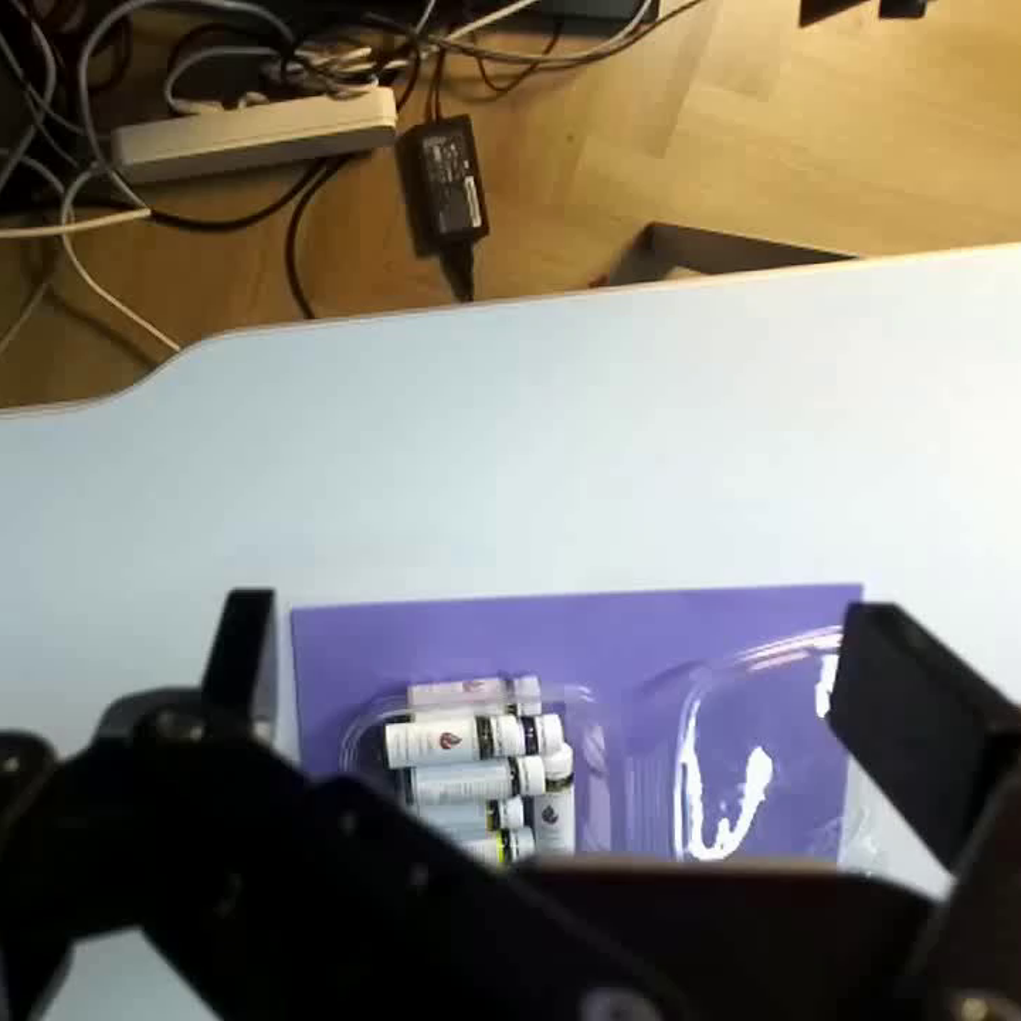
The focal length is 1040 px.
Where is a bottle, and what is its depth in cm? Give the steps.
Pixel: (457, 739)
Edge pixels: (385, 746), (561, 729)
Size in the image = √((561 − 385)² + (746 − 729)²) = 177 px
Real size ≈ 10.3 cm
Distance from the camera = focal length × real size / size in the image = 1040 × 10.3 / 177 = 60.5 cm
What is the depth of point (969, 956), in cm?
7.5
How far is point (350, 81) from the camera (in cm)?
115.3
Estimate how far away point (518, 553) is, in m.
0.584
